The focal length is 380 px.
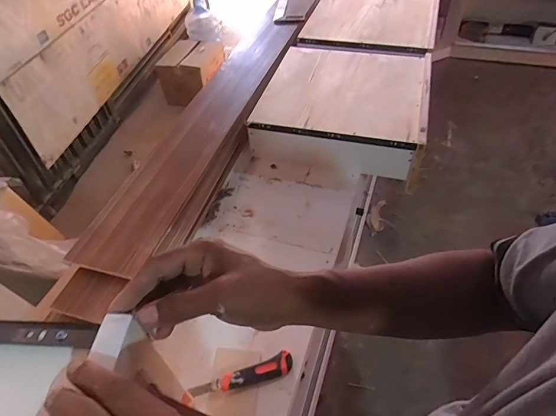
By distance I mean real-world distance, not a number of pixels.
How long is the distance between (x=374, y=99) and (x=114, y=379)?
3.427ft

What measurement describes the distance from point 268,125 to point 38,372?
2.797 ft

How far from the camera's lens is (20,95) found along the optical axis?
6.466ft

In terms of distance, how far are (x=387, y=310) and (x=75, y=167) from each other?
256.2cm

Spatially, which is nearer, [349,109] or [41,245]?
[349,109]

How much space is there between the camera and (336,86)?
3.804ft

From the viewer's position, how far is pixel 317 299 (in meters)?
0.335

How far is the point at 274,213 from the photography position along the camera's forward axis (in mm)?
996

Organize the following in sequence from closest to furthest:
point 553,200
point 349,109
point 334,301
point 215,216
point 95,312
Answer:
1. point 334,301
2. point 95,312
3. point 215,216
4. point 349,109
5. point 553,200

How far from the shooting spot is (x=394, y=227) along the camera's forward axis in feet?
6.533

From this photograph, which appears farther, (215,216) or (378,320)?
(215,216)

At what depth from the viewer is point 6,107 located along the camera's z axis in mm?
1897

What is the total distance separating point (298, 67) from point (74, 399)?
46.82 inches

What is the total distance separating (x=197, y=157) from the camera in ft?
3.404

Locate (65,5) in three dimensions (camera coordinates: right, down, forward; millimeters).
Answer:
(-1261, -1205, 2276)

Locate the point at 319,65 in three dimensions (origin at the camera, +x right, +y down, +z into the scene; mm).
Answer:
(138, -476, 1273)

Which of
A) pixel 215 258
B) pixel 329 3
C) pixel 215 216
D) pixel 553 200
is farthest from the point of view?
pixel 553 200

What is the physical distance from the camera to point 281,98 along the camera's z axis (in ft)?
3.814

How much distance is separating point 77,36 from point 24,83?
1.935 feet

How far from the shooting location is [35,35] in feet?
6.766

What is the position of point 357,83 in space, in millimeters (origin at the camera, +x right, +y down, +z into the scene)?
(243, -379, 1162)

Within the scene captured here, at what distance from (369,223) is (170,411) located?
1.852 m

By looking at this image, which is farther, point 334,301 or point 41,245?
point 41,245
